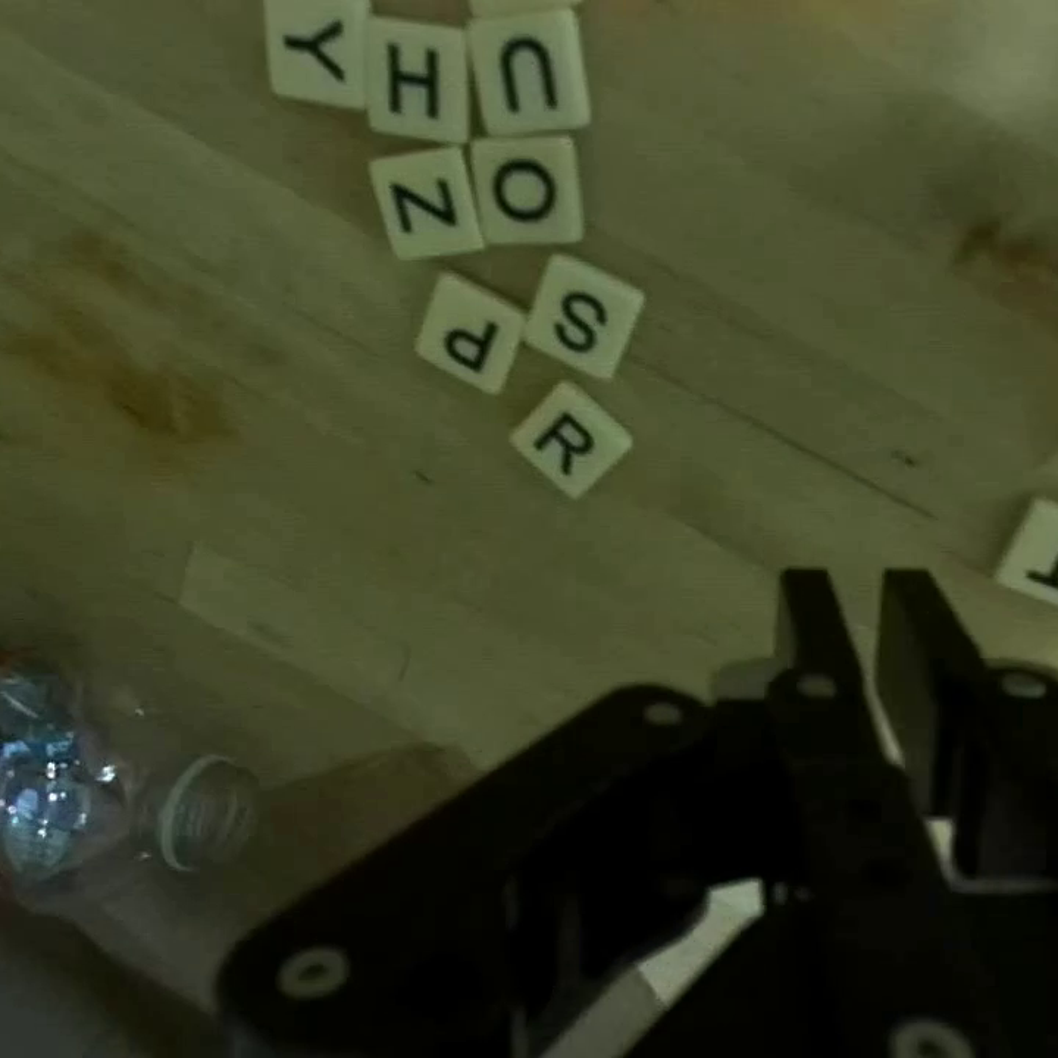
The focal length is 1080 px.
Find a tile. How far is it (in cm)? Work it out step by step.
Position in the image: (584, 313)
Edge pixels: (537, 295), (629, 337)
Size in pixels = sqrt((629 - 537)**2 + (337 - 295)**2) = 101 px
Actual size ~ 1.9 cm
Distance from the camera = focal length * actual size / size in pixels = 1080 * 1.9 / 101 = 20.3 cm
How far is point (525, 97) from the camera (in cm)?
18.3
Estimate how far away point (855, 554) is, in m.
0.214
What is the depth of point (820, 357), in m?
0.195
